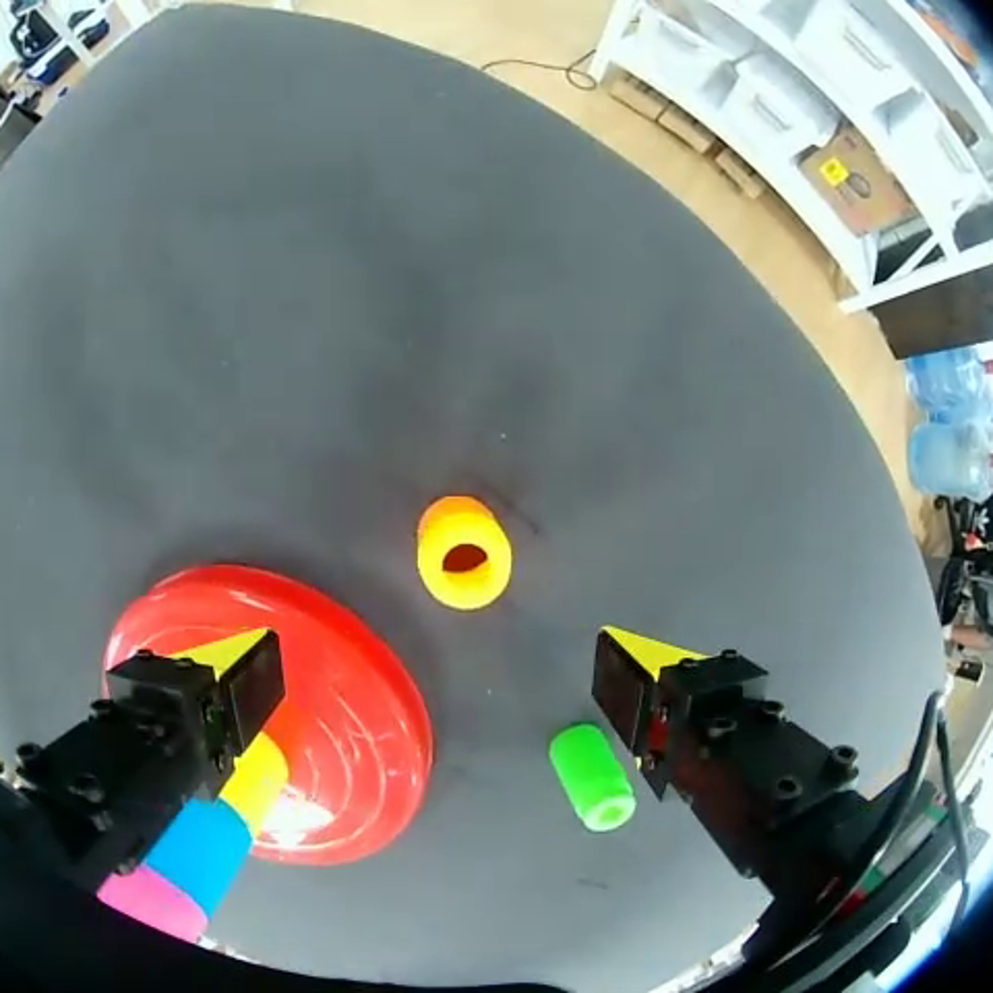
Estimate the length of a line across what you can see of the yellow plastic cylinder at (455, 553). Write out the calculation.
Physical size ≈ 2.7 cm
Edge pixels: (418, 553), (512, 553)
Size in pixels = 512 − 418 = 94 px
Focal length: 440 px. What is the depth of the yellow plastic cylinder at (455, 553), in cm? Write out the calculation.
Distance = focal length × physical size ÷ size in pixels = 440 × 2.7 ÷ 94 = 12.6 cm
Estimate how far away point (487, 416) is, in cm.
17.6
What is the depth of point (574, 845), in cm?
18.6
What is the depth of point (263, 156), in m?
0.166
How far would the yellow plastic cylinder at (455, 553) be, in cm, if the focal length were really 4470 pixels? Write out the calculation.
Distance = focal length × physical size ÷ size in pixels = 4470 × 2.7 ÷ 94 = 128.4 cm
